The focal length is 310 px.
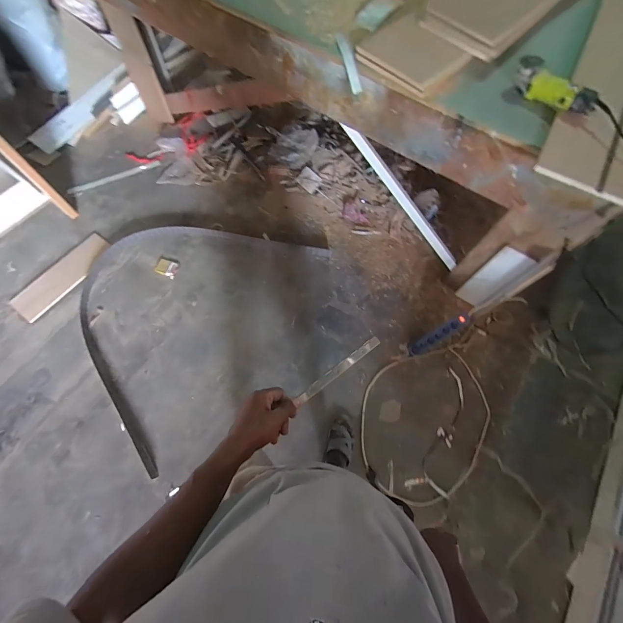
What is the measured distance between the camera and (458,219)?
1969 mm

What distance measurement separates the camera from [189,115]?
2040mm

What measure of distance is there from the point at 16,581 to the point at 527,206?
7.518ft

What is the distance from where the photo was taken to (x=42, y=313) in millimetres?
1527

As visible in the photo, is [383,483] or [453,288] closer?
[383,483]

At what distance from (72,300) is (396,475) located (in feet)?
5.767

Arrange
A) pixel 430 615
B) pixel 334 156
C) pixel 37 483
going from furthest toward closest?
1. pixel 334 156
2. pixel 37 483
3. pixel 430 615

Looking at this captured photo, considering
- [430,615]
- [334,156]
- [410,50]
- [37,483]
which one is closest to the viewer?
[430,615]

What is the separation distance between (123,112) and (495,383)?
2.790 metres

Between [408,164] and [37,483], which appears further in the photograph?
[408,164]

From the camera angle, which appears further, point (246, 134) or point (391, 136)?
point (246, 134)

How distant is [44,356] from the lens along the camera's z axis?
1455 millimetres

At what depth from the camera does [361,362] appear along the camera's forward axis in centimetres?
145.7

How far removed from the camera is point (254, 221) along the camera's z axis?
1.774 metres

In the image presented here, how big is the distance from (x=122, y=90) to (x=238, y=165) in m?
0.940

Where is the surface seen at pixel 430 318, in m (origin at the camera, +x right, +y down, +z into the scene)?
(0.621, 0.034, 1.586)

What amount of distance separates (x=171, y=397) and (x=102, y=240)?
3.193 feet

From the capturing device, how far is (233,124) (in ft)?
6.580

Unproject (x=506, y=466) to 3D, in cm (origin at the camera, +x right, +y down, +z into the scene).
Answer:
(85.8, 68.1, 134.3)

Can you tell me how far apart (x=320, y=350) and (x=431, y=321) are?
23.71 inches

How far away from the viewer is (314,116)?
210.8cm

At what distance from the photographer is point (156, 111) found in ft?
6.674

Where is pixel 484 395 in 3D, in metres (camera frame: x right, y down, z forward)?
(0.818, 0.396, 1.445)
